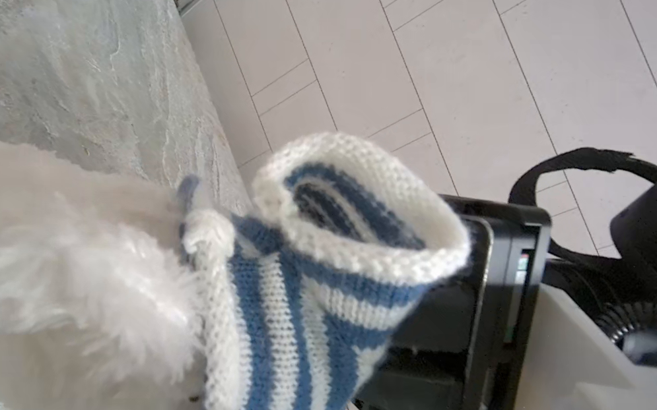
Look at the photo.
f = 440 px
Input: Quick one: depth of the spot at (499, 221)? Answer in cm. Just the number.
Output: 16.0
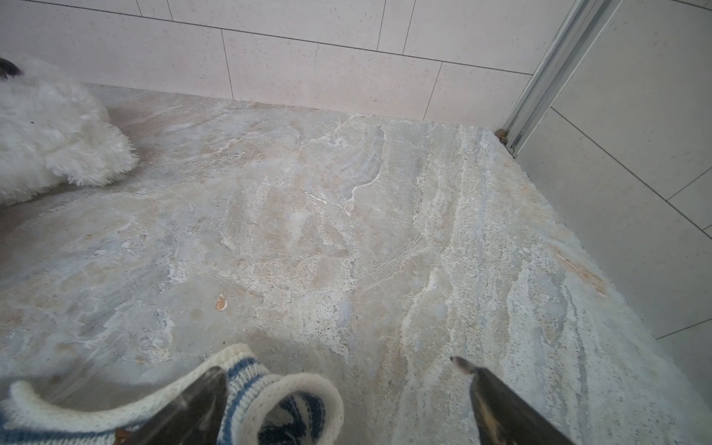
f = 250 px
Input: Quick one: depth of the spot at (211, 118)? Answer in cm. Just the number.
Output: 32.5
